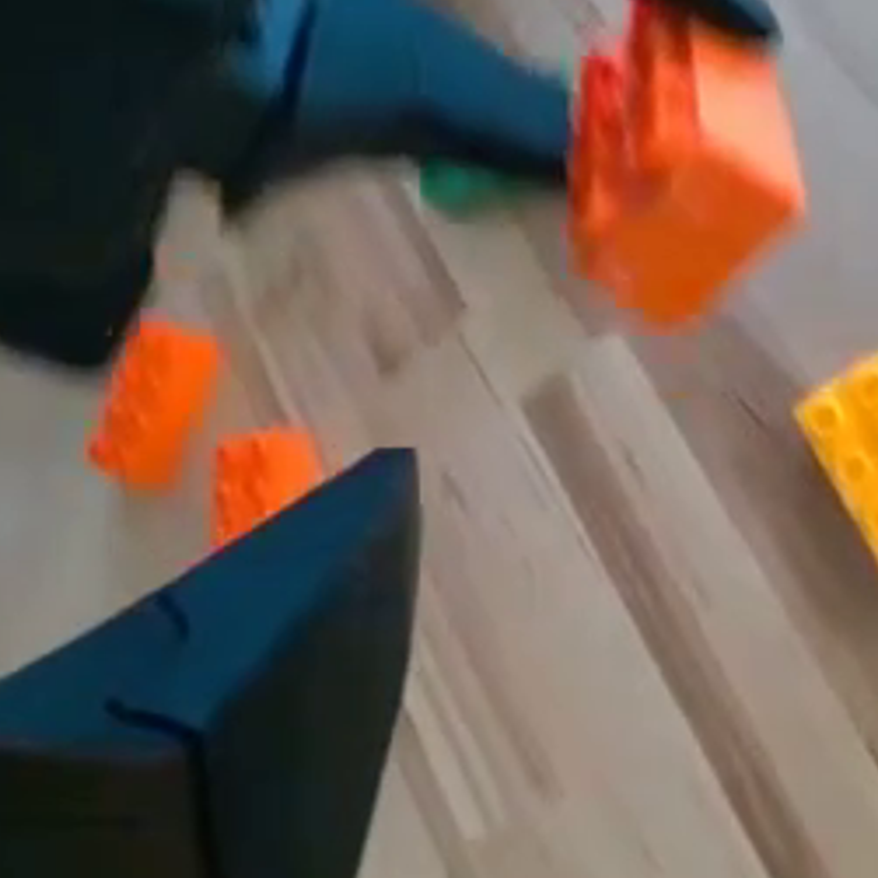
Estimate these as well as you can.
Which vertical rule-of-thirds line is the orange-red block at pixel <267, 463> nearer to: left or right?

left

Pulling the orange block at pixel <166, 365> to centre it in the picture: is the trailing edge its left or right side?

left

